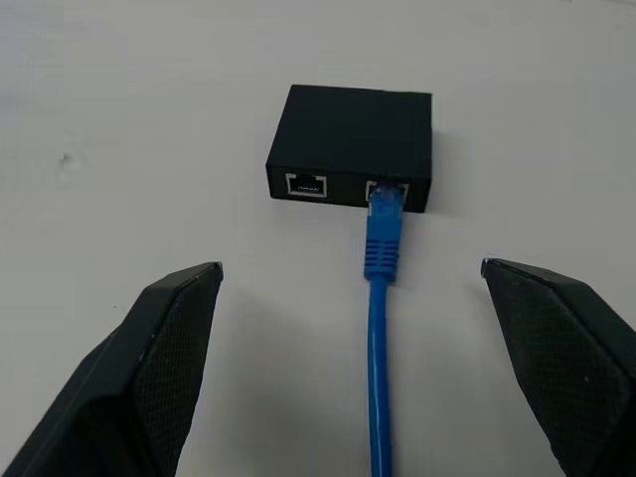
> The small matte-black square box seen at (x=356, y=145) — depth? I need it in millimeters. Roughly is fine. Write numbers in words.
One hundred thirty-four millimetres
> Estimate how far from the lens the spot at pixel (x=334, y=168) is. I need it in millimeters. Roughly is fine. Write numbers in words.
One hundred twenty-nine millimetres
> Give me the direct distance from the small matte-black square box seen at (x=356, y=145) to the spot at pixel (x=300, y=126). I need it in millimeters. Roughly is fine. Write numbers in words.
Twenty-two millimetres
